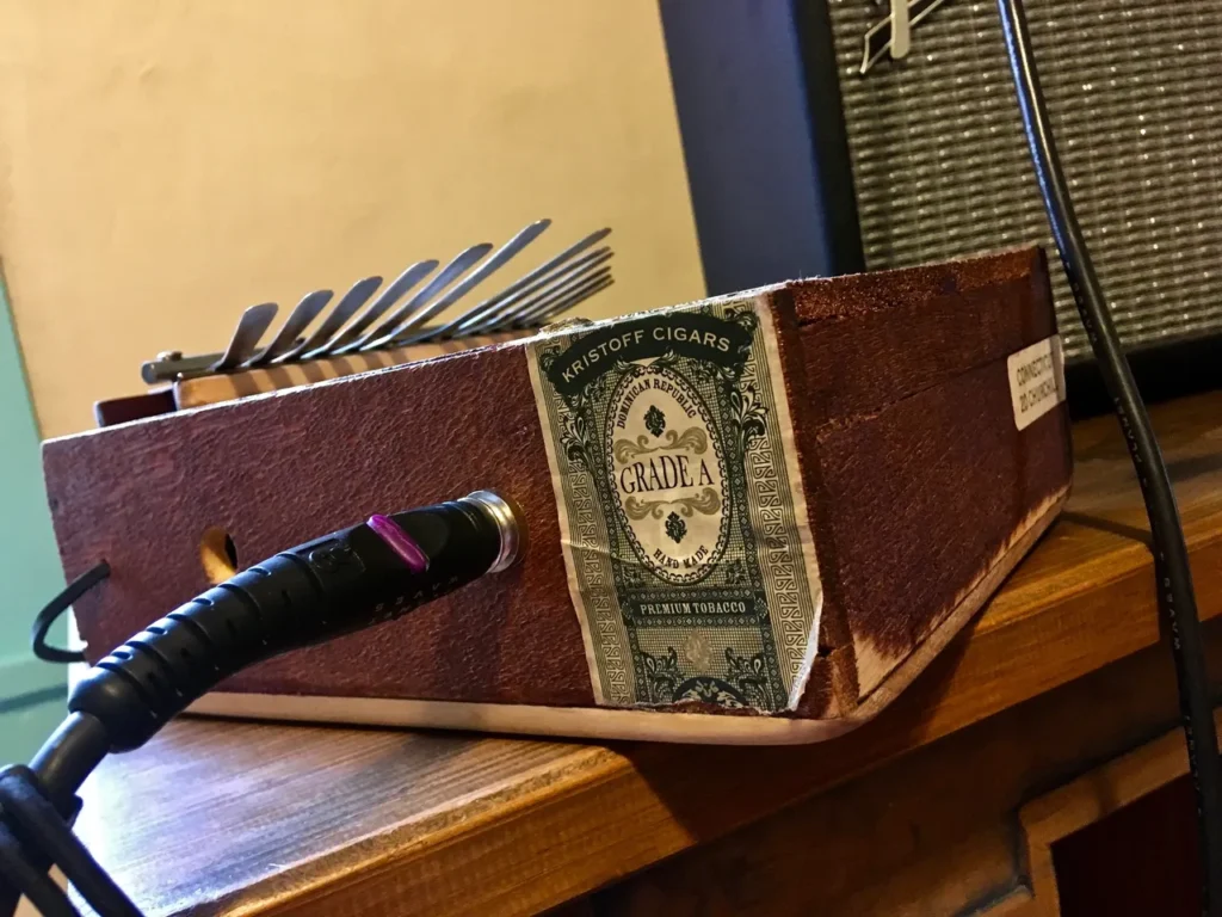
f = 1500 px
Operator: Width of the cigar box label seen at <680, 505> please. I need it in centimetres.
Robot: 3.7 centimeters.
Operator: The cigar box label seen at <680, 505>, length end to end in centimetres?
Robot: 6.1 centimeters.
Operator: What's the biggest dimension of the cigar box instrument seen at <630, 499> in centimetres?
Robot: 16.6 centimeters.
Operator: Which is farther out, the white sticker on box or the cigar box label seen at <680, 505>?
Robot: The white sticker on box.
